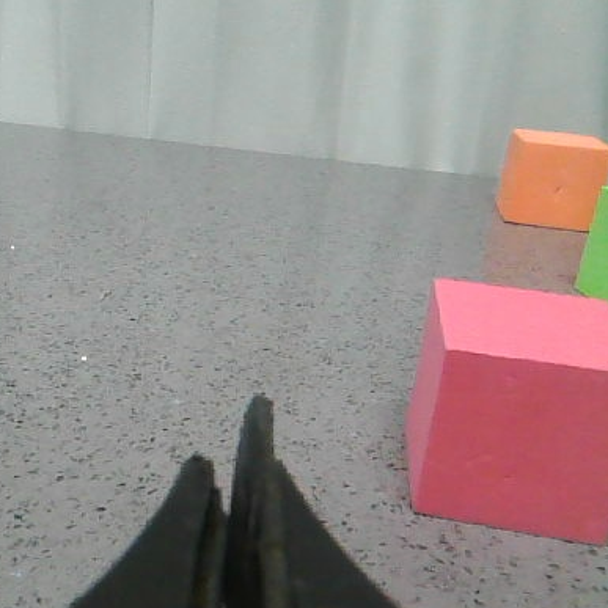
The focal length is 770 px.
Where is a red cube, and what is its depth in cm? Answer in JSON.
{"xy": [531, 396], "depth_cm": 22.8}
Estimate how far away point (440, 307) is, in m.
0.26
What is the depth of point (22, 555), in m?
0.22
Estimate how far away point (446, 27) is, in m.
0.69
